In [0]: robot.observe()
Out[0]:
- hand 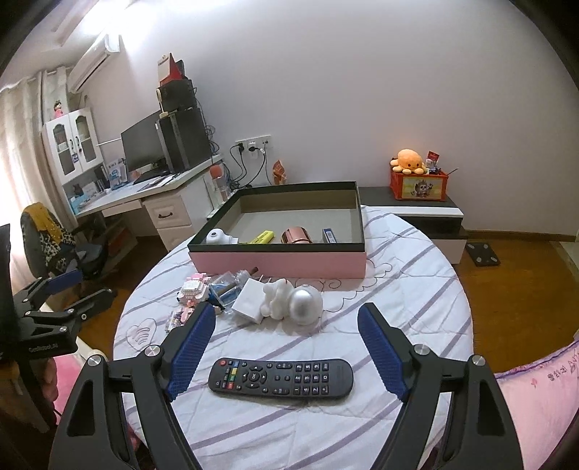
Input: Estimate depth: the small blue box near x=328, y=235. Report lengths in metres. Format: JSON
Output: {"answer_m": 0.361}
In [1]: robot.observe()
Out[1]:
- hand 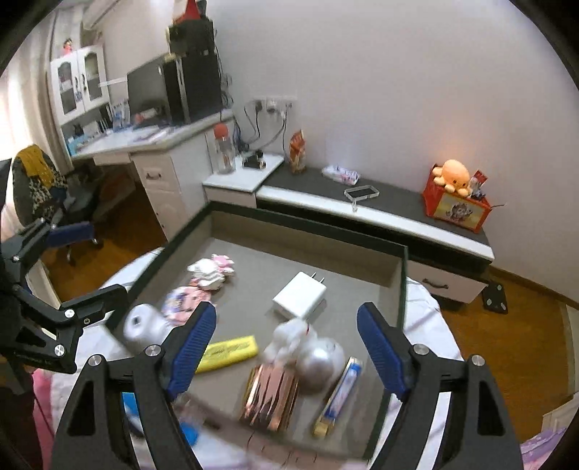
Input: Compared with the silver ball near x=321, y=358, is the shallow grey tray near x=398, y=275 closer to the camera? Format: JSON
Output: {"answer": false}
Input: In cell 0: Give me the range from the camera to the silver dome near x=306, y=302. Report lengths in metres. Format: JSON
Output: {"answer_m": 0.246}
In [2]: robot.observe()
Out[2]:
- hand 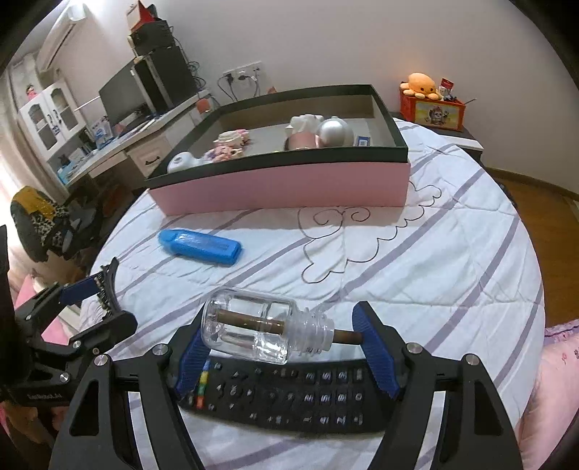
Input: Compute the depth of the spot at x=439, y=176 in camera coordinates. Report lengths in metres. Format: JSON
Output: {"answer_m": 0.188}
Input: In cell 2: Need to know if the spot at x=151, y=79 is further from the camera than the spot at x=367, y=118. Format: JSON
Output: {"answer": true}
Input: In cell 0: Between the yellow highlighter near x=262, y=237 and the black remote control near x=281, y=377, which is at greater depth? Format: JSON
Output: {"answer": "yellow highlighter"}
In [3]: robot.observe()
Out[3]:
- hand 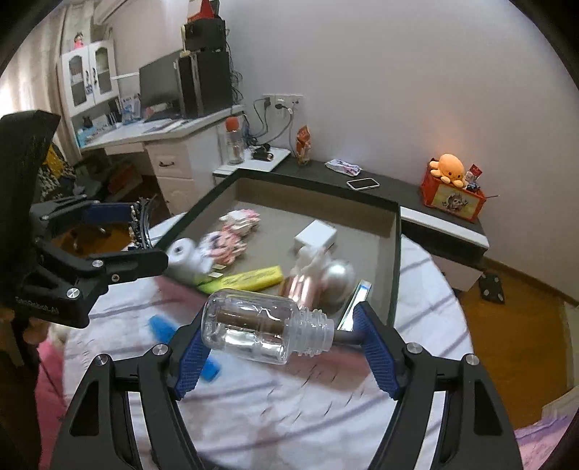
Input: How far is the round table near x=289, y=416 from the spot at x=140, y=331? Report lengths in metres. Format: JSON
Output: {"answer_m": 0.198}
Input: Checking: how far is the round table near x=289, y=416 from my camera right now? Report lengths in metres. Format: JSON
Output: {"answer_m": 0.163}
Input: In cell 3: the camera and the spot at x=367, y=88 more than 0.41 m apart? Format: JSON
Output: {"answer": true}
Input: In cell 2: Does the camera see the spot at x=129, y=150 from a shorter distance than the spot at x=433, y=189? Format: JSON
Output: {"answer": false}
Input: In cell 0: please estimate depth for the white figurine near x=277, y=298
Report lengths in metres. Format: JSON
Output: {"answer_m": 0.250}
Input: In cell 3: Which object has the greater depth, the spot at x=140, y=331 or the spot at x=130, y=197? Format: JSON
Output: {"answer": "spot at x=130, y=197"}
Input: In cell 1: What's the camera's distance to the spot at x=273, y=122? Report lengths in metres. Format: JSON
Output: {"answer_m": 1.067}
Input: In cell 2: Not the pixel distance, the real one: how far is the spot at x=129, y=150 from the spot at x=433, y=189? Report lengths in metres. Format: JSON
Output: {"answer_m": 1.272}
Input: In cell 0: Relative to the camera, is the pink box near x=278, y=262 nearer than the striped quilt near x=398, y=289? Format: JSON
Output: {"answer": false}
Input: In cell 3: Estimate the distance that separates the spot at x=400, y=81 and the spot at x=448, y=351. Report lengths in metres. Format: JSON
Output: {"answer_m": 1.137}
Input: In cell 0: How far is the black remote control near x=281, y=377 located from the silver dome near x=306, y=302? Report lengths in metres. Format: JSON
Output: {"answer_m": 0.090}
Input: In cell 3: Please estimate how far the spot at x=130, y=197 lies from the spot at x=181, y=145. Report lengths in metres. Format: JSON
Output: {"answer_m": 1.419}
